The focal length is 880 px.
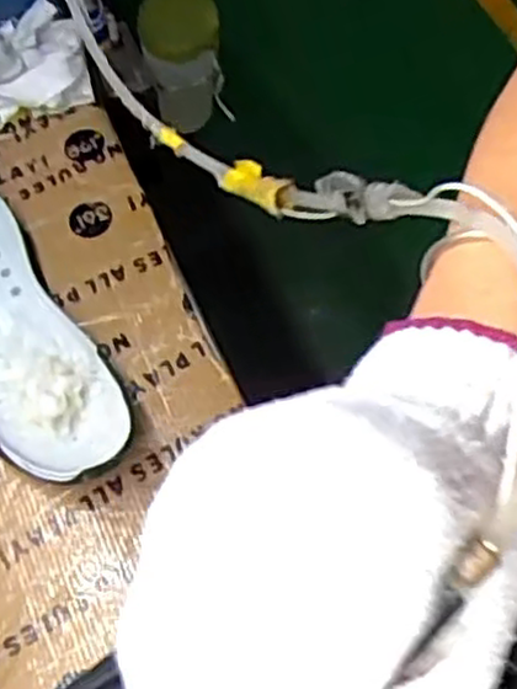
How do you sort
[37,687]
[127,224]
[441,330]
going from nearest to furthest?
[441,330], [37,687], [127,224]

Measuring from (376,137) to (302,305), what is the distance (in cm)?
84.5

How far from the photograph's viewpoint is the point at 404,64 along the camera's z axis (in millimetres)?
2025

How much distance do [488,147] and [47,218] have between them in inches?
17.73

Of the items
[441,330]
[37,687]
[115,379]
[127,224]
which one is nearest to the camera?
[441,330]

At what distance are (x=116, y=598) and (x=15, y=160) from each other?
370mm

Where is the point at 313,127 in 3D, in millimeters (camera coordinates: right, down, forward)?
(120, -483, 1959)

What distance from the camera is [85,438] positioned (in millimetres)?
579

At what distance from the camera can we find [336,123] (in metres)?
1.978

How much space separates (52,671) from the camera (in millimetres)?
546

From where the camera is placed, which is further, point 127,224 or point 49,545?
point 127,224

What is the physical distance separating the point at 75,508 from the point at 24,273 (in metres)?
0.179

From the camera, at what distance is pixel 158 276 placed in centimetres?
66.5

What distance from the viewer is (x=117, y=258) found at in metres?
0.674

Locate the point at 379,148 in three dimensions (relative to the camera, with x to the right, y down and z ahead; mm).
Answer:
(286, -466, 2095)

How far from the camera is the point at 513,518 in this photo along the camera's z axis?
18.0 cm

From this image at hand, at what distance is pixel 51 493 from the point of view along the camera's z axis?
0.597 meters

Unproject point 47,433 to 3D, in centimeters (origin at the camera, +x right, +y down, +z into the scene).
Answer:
(-14.3, 6.0, 59.0)

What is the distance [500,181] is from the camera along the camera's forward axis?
0.996 ft

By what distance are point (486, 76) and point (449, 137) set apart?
15.3 cm

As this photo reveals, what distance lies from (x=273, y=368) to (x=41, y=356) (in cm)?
81.3

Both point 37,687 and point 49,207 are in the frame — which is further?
point 49,207
